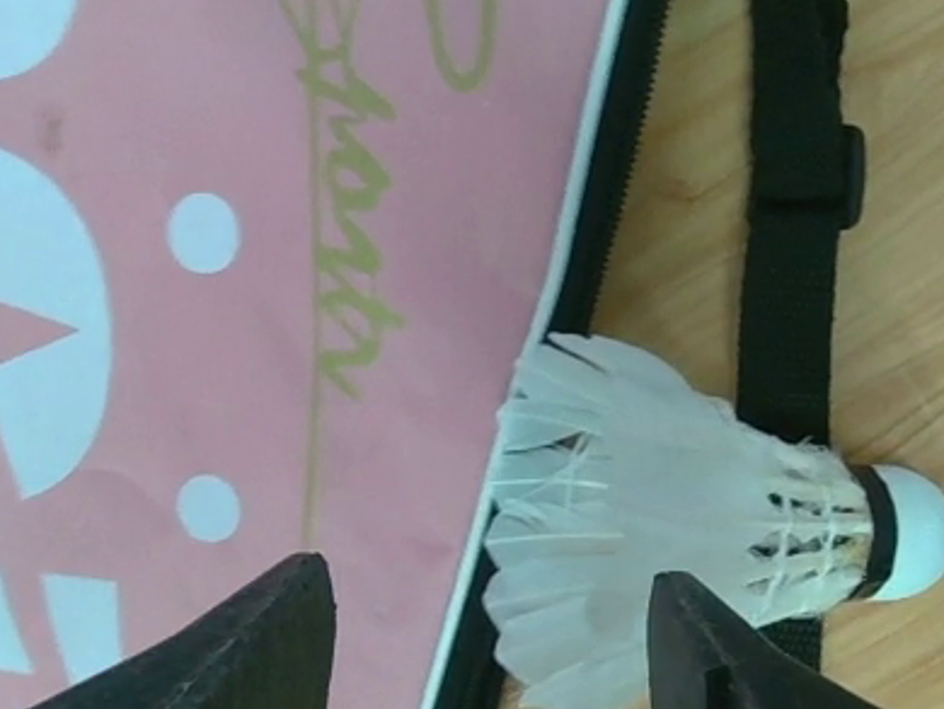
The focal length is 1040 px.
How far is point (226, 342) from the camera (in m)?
0.231
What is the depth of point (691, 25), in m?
0.205
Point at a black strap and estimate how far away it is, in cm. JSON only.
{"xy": [804, 141], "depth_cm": 19.9}
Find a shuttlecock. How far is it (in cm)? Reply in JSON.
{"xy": [640, 487], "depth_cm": 19.0}
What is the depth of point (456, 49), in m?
0.201
